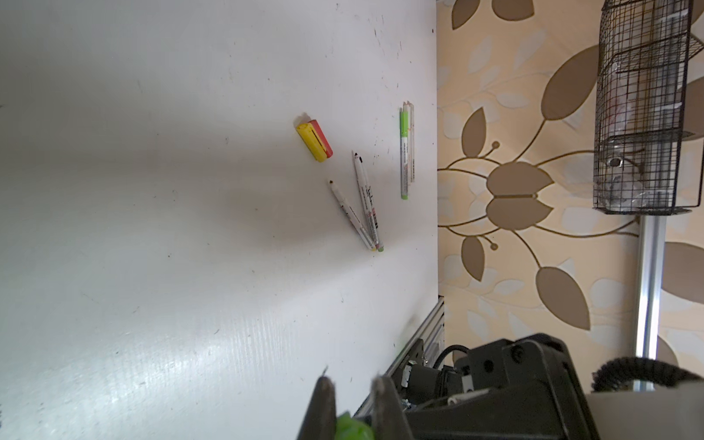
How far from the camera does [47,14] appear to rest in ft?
0.456

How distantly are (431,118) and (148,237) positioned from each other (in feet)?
1.989

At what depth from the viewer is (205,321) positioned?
204 millimetres

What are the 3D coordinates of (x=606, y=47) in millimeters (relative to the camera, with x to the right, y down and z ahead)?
(461, -291, 528)

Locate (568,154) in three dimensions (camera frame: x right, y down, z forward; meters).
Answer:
(0.474, -0.133, 0.631)

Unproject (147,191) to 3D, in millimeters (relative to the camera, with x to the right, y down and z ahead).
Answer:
(-121, -15, 174)

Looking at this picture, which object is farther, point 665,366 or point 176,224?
point 176,224

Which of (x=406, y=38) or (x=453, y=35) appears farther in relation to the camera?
(x=453, y=35)

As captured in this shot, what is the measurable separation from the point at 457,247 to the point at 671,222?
1.326 feet

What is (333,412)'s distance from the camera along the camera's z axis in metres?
0.076

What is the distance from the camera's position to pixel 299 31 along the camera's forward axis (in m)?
0.287

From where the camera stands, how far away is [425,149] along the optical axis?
2.059 feet

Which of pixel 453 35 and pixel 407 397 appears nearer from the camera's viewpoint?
pixel 407 397

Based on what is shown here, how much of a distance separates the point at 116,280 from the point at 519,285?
77.4 centimetres

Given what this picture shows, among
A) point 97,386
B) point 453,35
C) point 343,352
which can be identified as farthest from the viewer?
point 453,35

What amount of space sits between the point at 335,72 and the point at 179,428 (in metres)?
0.338

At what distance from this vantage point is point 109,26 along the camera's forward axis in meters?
0.159

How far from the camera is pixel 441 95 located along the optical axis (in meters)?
0.756

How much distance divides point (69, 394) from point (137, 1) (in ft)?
0.659

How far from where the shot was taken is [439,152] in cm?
77.2

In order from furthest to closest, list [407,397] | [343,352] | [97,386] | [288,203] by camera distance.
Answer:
[407,397] > [343,352] > [288,203] > [97,386]

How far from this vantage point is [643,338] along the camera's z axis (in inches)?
22.41

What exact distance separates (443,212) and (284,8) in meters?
0.618
